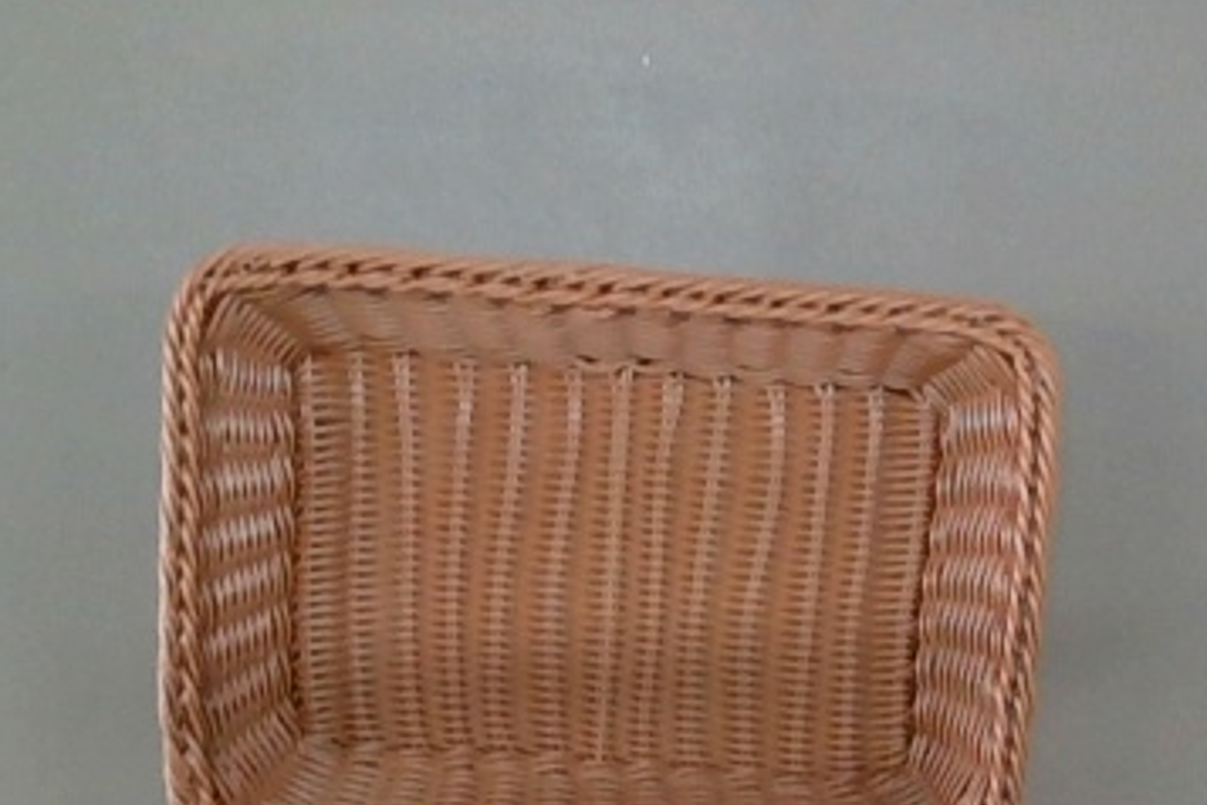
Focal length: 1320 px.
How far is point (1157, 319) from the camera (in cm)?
56.4
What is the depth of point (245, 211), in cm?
54.5
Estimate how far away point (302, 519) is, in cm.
56.2
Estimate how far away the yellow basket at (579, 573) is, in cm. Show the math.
Actual span ≈ 34.2 cm
Edge pixels: (163, 546), (1040, 604)
Apparent span = √((1040 − 163)² + (604 − 546)²) = 879 px
Depth = focal length × actual span ÷ apparent span = 1320 × 34.2 ÷ 879 = 51.4 cm
